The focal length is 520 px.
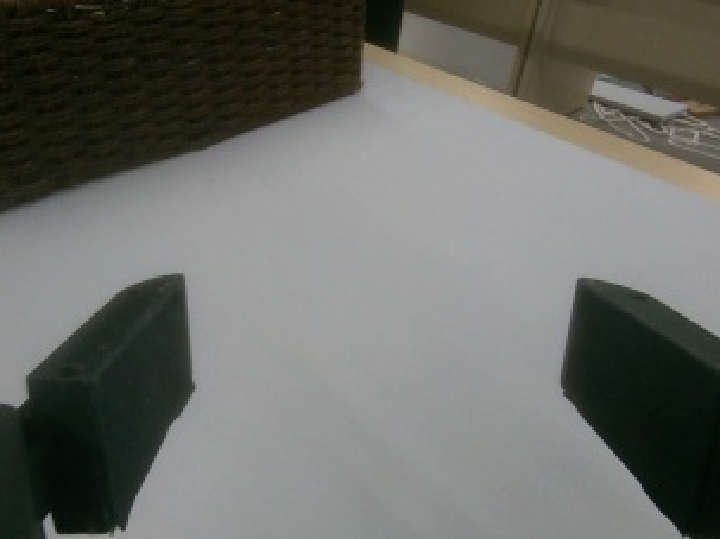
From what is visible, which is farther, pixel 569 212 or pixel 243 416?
pixel 569 212

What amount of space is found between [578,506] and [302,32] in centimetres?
38.6

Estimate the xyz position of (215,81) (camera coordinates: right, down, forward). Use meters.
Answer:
(-0.111, -0.143, 0.386)

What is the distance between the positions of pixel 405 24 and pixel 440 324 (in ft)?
7.19

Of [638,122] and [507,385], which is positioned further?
[638,122]

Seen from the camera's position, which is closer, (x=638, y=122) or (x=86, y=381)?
(x=86, y=381)

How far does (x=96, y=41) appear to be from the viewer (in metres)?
0.31

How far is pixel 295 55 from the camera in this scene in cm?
42.9

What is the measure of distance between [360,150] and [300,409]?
9.66 inches

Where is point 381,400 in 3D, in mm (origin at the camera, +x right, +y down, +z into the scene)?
(9, 59, 234)

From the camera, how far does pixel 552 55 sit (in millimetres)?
1712

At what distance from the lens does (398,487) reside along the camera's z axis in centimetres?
20.3

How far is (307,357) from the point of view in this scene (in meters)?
0.25

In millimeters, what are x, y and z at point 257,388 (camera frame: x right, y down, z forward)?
(-47, 54, 233)

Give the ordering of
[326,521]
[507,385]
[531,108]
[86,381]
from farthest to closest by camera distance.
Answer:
[531,108] > [507,385] > [326,521] > [86,381]

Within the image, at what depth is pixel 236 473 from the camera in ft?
0.66

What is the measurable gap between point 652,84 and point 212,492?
1.75 metres

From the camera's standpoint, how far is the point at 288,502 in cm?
19.5

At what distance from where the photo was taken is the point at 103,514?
0.07 m

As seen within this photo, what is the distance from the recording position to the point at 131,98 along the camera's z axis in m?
0.35

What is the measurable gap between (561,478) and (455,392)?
5.5 centimetres

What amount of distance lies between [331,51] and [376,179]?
15.0 centimetres

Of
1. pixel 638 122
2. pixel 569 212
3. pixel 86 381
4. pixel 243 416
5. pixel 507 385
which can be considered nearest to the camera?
pixel 86 381
